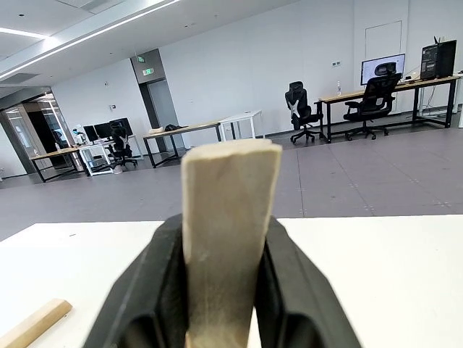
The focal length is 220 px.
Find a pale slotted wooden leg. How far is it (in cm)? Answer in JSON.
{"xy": [228, 177], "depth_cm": 5.8}
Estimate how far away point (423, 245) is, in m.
0.27
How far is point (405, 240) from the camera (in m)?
0.29
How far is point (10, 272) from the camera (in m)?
0.44
